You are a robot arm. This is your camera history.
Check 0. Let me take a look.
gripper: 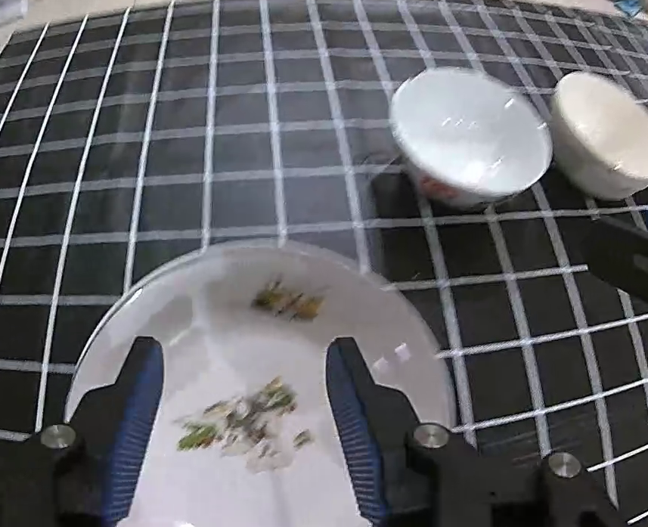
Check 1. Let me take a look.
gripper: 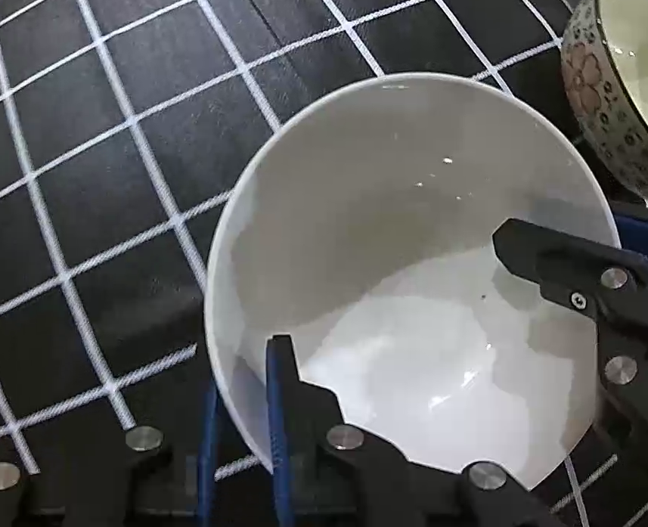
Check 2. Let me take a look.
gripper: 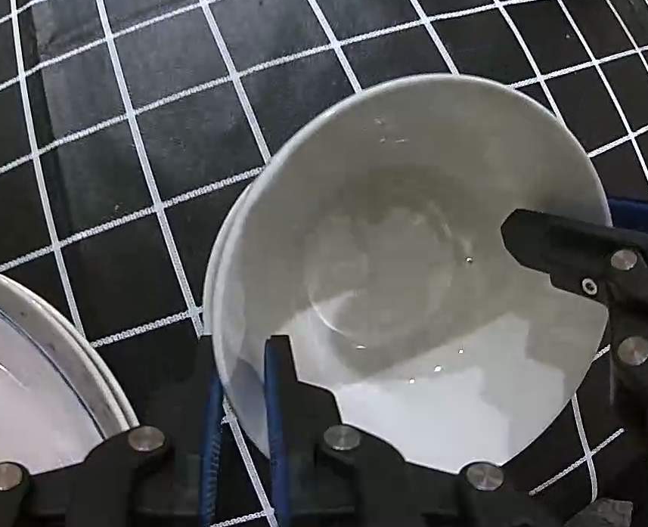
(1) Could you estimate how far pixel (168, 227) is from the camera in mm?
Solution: 185
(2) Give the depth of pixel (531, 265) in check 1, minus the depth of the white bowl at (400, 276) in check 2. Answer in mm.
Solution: -28
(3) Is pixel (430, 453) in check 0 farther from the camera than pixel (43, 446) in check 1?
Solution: no
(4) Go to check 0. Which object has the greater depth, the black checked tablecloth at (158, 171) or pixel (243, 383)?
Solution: black checked tablecloth at (158, 171)
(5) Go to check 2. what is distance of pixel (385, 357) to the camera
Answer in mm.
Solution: 149
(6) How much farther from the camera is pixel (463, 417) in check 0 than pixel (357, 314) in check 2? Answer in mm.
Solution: 107
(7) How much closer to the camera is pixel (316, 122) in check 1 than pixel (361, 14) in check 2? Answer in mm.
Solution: 95
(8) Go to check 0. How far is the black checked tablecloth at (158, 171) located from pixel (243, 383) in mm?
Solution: 173
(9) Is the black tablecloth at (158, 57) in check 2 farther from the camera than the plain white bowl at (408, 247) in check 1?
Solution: yes
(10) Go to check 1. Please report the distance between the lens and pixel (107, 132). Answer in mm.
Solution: 168
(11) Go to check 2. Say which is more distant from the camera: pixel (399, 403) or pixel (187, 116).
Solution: pixel (187, 116)
